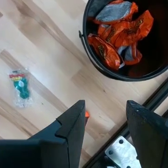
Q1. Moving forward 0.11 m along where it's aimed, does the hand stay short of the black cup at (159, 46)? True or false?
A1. True

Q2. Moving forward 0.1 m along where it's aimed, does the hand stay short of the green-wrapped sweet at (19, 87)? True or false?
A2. True

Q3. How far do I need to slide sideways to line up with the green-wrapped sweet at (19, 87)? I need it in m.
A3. About 0.154 m left.

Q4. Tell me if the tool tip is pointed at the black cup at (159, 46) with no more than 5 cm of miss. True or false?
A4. False

